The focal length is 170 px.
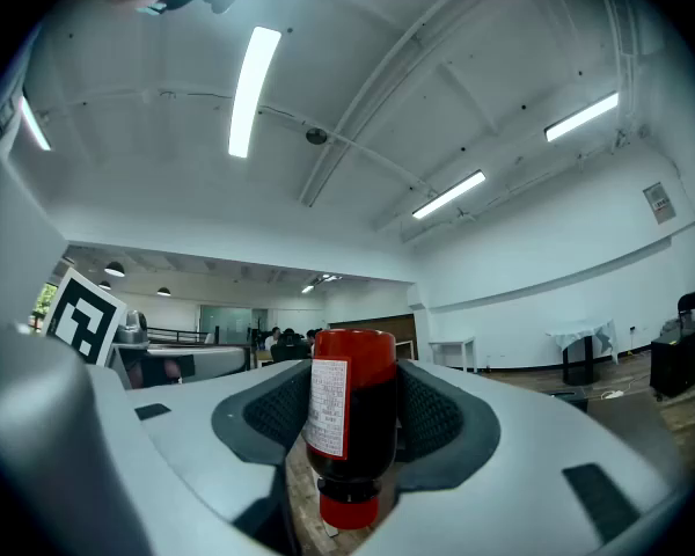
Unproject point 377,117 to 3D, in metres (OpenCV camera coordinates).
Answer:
(0.367, -2.087, 1.784)

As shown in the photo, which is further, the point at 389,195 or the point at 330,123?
the point at 389,195

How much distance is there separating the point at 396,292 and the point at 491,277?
2879mm

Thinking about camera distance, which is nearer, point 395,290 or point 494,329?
point 494,329

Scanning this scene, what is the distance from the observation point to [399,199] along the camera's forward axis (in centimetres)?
345.1

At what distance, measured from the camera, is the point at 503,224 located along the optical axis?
2.75 meters

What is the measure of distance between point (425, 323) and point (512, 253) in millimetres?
2607

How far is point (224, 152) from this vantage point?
2123 millimetres

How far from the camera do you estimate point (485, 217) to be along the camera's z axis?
3.07 m

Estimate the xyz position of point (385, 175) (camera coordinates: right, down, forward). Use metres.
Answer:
(0.663, -1.836, 2.831)

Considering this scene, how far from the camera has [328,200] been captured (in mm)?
3503

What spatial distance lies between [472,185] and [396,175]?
130.3 centimetres

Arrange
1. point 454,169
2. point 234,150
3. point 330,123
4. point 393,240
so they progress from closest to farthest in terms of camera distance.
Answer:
point 234,150 < point 330,123 < point 454,169 < point 393,240

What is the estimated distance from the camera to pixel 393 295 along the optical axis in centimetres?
557.9

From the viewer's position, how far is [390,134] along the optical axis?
208.5 centimetres

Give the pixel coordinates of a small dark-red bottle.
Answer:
(353,431)

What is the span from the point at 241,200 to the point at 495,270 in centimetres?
509.0

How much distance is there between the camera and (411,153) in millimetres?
2358
